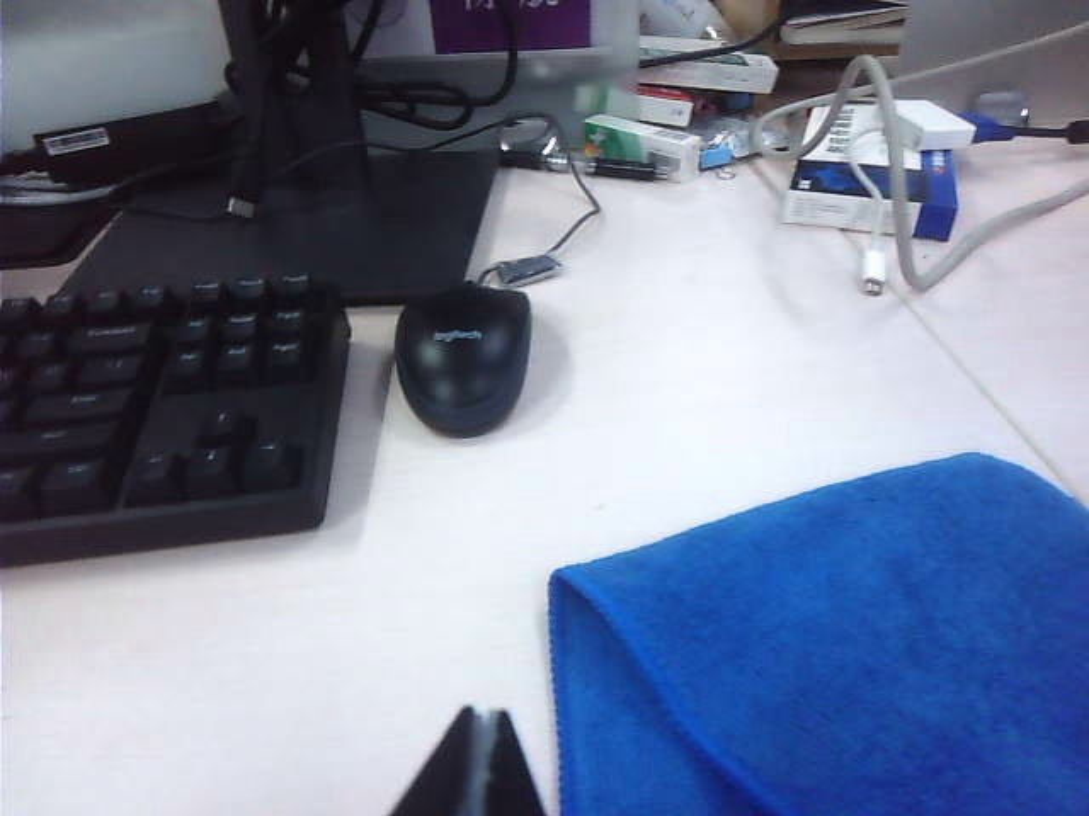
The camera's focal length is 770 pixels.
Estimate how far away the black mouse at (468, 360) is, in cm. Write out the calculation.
Physical size ≈ 5.8 cm
Opposite edges: (395, 350), (527, 368)
Apparent size = sqrt((527 - 395)^2 + (368 - 350)^2) = 133 px
Distance = focal length * physical size / apparent size = 770 * 5.8 / 133 = 33.6 cm
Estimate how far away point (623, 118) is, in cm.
59.8
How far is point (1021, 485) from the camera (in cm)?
26.9
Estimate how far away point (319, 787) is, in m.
0.213
